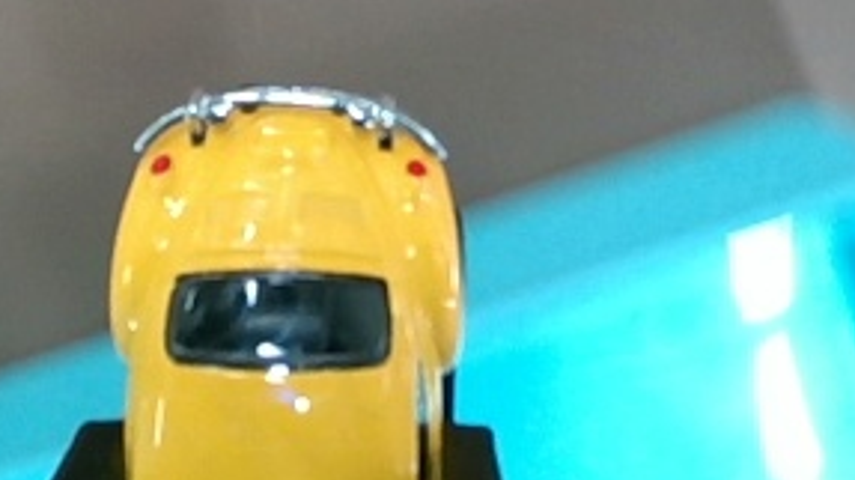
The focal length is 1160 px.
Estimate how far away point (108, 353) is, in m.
0.340
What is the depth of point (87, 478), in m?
0.141
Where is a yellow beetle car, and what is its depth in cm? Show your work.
Pixel: (284, 278)
Endpoints: (126, 435), (439, 435)
Size in the image = 439 − 126 = 313 px
True size ≈ 3.9 cm
Depth = focal length × true size / size in the image = 1160 × 3.9 / 313 = 14.5 cm
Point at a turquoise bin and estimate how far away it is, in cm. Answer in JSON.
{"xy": [773, 350], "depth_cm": 33.8}
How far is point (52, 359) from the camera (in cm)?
35.3
